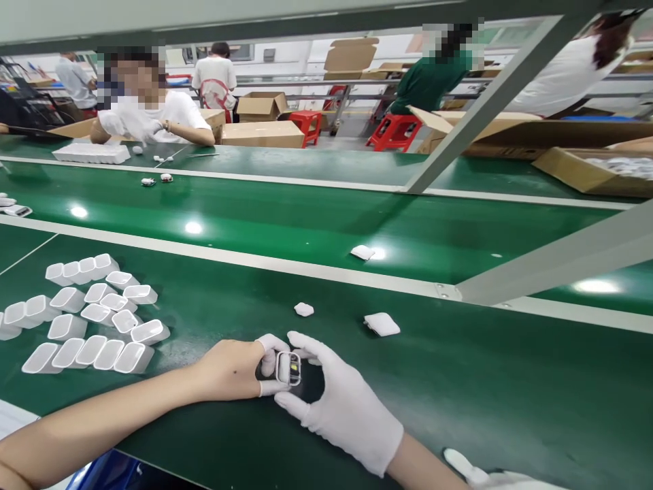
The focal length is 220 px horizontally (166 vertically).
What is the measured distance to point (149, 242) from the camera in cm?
38.9

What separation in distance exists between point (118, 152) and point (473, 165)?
4.298 feet

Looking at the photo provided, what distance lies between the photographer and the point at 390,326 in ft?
1.295

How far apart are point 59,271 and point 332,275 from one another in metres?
0.518

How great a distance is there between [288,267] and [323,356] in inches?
8.54

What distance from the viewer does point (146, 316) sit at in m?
0.274

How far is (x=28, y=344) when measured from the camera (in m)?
0.182

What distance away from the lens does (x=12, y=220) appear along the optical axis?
0.945 feet

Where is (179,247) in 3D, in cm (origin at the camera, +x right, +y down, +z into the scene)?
(-31.2, 0.7, 40.8)

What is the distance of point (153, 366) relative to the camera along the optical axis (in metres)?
0.238

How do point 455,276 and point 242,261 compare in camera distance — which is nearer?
point 242,261

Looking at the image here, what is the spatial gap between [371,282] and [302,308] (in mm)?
165

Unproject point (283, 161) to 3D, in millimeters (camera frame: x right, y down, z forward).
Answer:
(-153, -413, 826)

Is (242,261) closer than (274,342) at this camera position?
No

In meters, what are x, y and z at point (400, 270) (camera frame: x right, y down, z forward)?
(0.128, 0.067, 0.523)

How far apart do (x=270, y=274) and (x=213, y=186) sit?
0.596m

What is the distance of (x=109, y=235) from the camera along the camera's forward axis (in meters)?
0.361

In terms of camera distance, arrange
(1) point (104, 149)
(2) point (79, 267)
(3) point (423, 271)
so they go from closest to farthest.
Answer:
1. (2) point (79, 267)
2. (3) point (423, 271)
3. (1) point (104, 149)

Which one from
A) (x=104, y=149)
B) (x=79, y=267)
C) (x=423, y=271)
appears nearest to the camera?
(x=79, y=267)

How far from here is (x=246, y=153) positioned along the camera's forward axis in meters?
0.852

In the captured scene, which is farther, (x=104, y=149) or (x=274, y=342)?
(x=104, y=149)

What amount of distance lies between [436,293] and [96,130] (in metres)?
1.346

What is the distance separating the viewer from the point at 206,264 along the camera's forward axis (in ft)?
1.285
